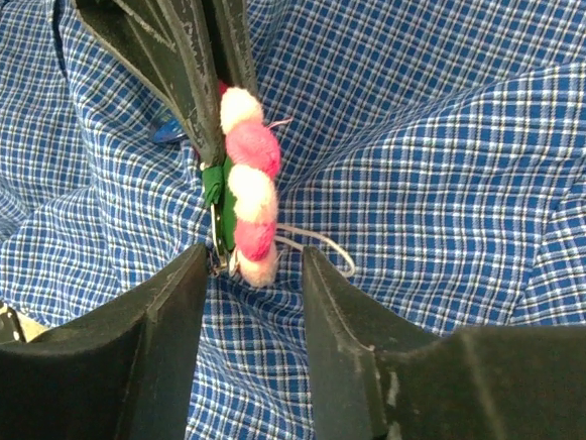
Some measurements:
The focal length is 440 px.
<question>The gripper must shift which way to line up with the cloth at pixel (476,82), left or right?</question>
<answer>Right.</answer>
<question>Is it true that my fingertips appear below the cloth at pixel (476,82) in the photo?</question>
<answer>Yes.</answer>
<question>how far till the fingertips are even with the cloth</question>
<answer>7.9 centimetres.</answer>
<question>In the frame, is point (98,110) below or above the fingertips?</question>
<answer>Above.</answer>
